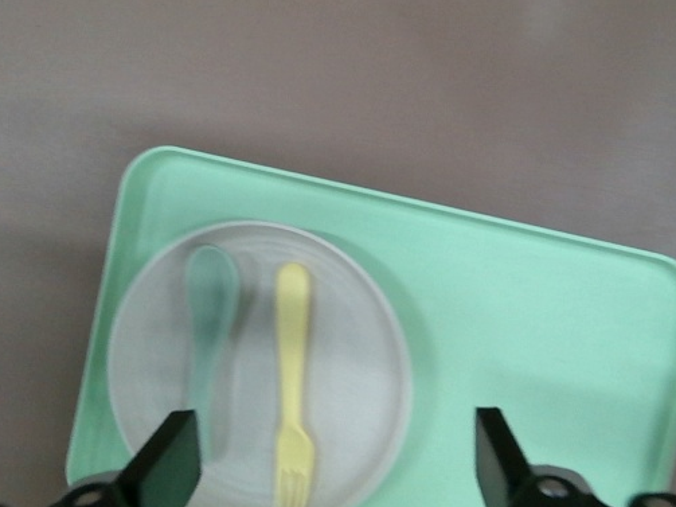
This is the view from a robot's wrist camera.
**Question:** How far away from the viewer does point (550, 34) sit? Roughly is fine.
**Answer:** 309 mm

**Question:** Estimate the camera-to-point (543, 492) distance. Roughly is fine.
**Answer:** 105 mm

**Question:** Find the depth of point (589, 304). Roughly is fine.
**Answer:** 310 mm

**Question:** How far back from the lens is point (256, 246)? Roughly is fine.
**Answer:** 349 mm

